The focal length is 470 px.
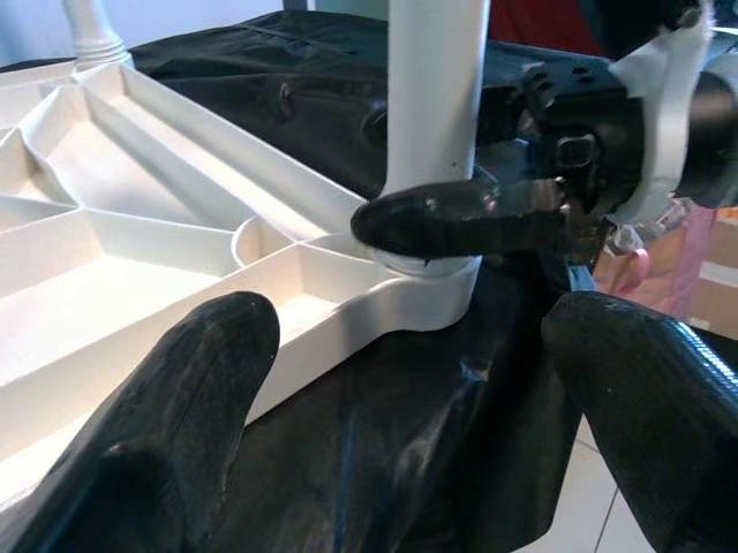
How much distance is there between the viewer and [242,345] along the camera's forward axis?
8.4 centimetres

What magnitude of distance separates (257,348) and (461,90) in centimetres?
13.2

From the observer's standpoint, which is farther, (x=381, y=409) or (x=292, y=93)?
(x=292, y=93)

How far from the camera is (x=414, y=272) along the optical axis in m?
0.211

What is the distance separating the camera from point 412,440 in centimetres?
17.6

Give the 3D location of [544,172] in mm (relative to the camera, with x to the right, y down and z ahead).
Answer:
(64, -41, 180)

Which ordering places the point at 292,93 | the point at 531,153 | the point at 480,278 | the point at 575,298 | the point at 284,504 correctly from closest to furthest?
the point at 575,298 → the point at 284,504 → the point at 531,153 → the point at 480,278 → the point at 292,93

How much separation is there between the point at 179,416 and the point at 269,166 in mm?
264

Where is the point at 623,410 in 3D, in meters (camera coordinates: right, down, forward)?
(0.040, 0.022, 0.076)

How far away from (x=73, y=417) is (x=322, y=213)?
160mm

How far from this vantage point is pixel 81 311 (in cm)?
21.6

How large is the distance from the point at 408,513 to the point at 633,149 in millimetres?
152

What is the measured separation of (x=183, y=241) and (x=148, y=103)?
234 mm

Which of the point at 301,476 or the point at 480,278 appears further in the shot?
the point at 480,278

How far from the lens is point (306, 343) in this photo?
7.34 inches

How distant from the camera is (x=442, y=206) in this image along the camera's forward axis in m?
0.169

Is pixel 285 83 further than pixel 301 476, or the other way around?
pixel 285 83

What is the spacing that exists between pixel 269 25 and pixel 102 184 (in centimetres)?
52.2

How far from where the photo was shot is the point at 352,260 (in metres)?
0.221

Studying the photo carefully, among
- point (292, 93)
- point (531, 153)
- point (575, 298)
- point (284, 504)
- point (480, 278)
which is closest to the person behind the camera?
point (575, 298)

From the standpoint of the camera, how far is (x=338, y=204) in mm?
262

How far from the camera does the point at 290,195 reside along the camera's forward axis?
0.291 m

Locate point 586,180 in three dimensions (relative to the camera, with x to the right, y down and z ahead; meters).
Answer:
(0.075, -0.036, 0.170)
